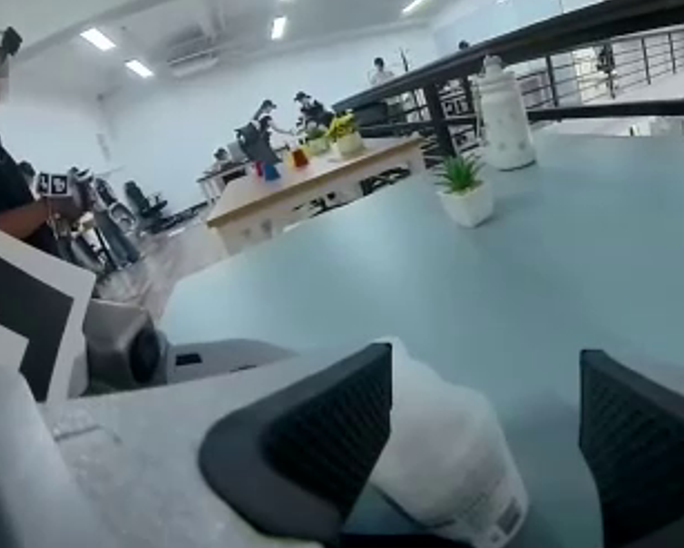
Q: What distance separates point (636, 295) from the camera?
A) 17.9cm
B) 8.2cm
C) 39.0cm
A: A
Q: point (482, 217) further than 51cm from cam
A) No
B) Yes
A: A
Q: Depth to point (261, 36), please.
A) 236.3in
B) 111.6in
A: A
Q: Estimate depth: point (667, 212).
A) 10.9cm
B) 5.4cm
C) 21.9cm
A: C
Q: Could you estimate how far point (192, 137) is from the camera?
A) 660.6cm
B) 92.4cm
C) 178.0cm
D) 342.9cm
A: A
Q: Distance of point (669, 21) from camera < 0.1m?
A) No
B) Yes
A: A
